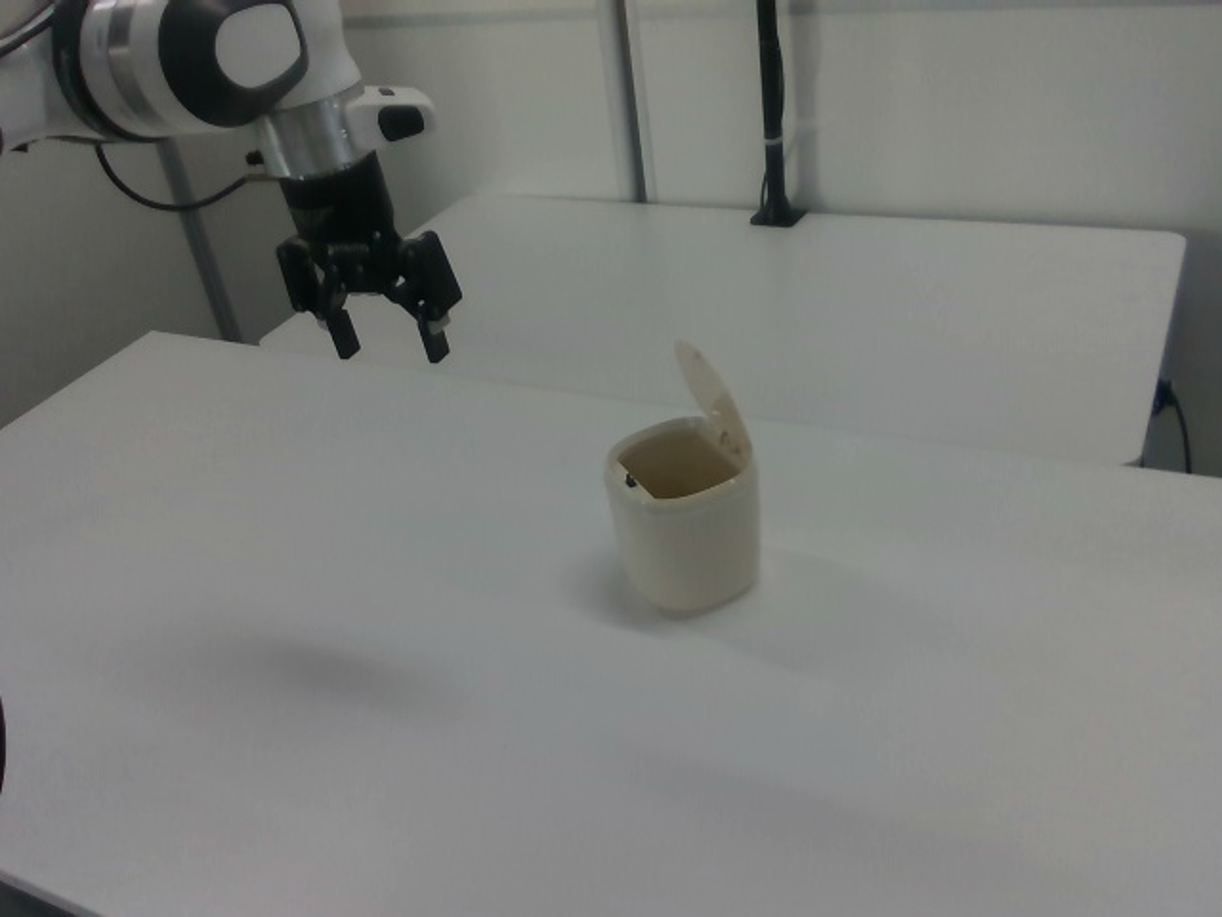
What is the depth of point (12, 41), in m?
0.735
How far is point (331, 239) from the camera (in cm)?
86.0
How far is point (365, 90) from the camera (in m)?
0.843
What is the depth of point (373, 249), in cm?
88.1
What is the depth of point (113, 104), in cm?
73.7
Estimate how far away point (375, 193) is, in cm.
86.2
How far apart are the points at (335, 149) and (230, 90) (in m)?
0.111
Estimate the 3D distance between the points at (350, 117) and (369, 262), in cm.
11.4
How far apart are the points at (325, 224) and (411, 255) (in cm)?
6.6
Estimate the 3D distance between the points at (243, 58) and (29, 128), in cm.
14.6
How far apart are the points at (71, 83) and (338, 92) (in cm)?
17.1
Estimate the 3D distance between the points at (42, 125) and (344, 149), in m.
0.193
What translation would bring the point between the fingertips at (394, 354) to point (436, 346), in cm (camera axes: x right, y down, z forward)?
4.0, -0.3, -3.5
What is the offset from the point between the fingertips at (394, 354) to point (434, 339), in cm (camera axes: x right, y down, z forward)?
3.9, -0.9, -3.9
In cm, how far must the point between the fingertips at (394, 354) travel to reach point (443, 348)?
5.8
